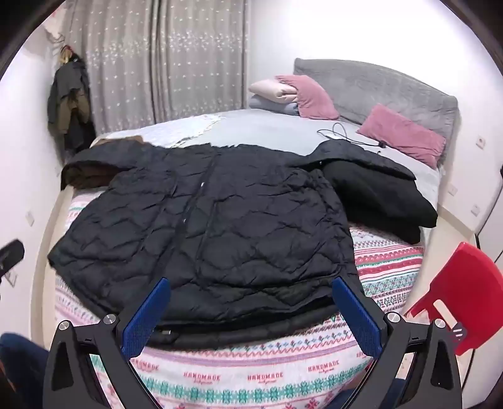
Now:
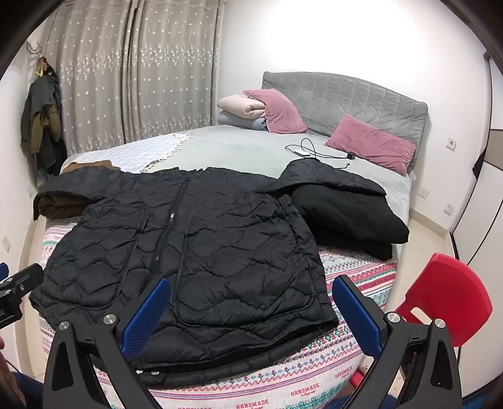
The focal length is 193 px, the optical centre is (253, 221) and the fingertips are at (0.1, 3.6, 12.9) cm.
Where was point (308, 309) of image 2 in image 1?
[335, 278]
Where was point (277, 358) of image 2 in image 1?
[299, 327]
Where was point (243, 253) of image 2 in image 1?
[272, 218]
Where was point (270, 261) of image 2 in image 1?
[300, 225]
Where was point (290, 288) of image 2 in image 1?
[318, 254]
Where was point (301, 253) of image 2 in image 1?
[331, 222]
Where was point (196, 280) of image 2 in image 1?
[222, 240]
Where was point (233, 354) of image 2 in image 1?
[252, 317]
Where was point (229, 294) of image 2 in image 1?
[255, 254]
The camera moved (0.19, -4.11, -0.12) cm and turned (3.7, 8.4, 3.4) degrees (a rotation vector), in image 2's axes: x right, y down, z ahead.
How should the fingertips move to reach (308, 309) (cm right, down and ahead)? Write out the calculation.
Same point in image 1: (335, 278)
Lens distortion: too large to triangulate
Estimated depth ≈ 25.7 cm
Right of the camera ≈ 8.2 cm
Down from the camera ≈ 13.1 cm
Offset = (right, down, depth) − fingertips = (8.2, 13.1, 25.7) − (0.1, 3.6, 12.9) = (8.1, 9.5, 12.8) cm
Would the fingertips close on that exact spot? no
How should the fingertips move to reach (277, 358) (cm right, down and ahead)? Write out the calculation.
Same point in image 1: (299, 327)
Lens distortion: too large to triangulate
Estimated depth ≈ 21.8 cm
Right of the camera ≈ 3.4 cm
Down from the camera ≈ 19.0 cm
Offset = (right, down, depth) − fingertips = (3.4, 19.0, 21.8) − (0.1, 3.6, 12.9) = (3.3, 15.4, 8.9) cm
Would the fingertips close on that exact spot? no
